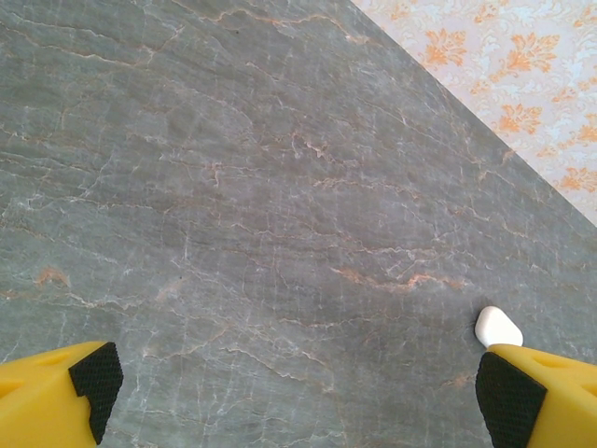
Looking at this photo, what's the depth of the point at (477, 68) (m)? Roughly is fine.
0.46 m

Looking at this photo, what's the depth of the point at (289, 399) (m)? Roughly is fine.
0.29 m

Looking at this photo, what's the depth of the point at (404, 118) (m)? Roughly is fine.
0.44 m

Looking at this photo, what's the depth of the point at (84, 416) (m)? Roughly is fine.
0.08 m

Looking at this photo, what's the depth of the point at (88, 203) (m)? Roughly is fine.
0.26 m

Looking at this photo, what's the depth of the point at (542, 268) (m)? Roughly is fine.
0.49 m

